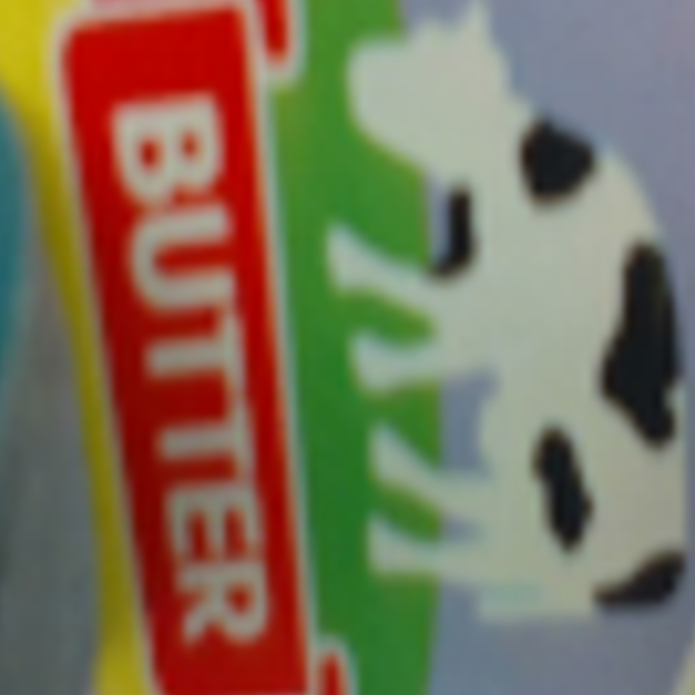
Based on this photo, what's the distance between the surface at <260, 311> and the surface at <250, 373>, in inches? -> It's about 0.1in.
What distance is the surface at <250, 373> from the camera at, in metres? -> The camera is 0.070m from the surface at <250, 373>.
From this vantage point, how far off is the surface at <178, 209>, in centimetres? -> Roughly 6.7cm from the viewpoint.
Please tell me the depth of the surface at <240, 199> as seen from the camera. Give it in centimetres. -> The surface at <240, 199> sits about 6.6cm away.
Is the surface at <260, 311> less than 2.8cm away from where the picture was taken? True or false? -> false
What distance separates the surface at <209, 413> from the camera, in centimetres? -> Around 7.0cm.
